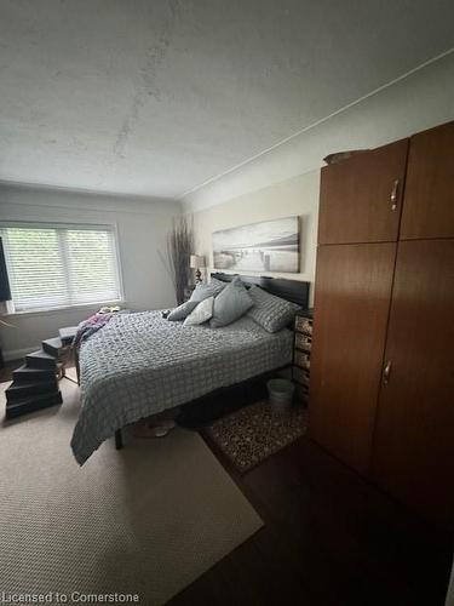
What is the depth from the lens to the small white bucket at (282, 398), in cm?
229.1
